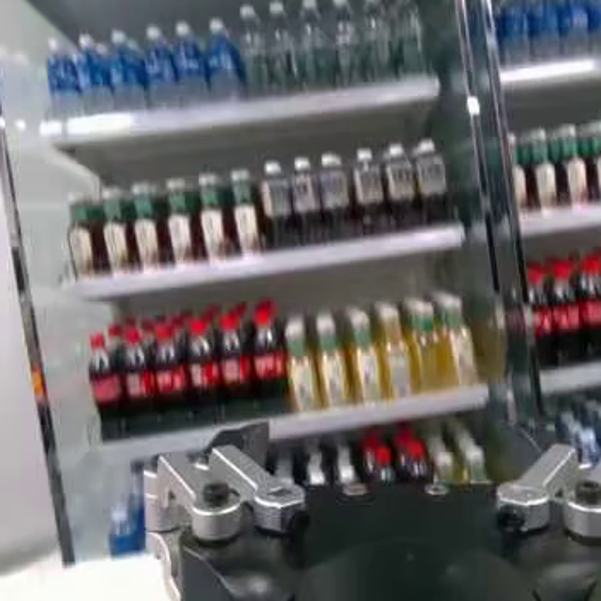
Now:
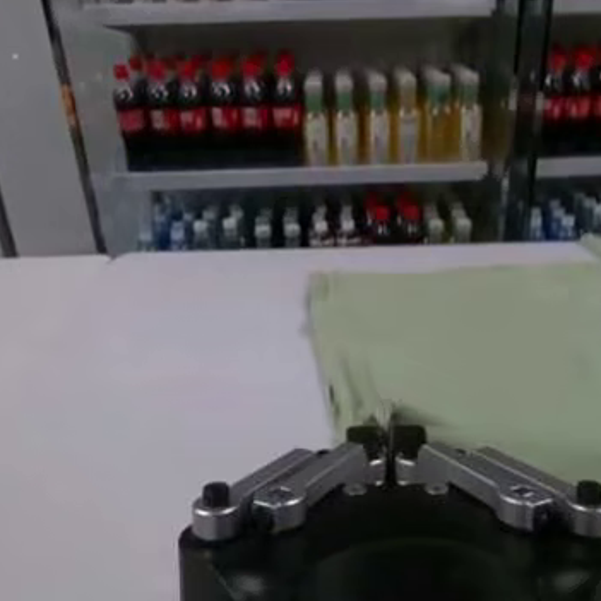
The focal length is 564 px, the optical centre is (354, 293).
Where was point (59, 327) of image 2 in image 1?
out of view
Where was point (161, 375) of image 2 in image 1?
out of view
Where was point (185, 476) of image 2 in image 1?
out of view
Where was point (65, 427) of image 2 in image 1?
out of view
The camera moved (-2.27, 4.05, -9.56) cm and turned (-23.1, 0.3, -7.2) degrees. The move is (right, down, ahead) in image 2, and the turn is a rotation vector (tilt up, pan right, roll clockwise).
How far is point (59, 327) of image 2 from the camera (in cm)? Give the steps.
Match in image 1: out of view, so can't triangulate
Depth ≈ 52.6 cm
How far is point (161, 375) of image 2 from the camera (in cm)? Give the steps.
Match in image 1: out of view, so can't triangulate
Depth ≈ 45.9 cm
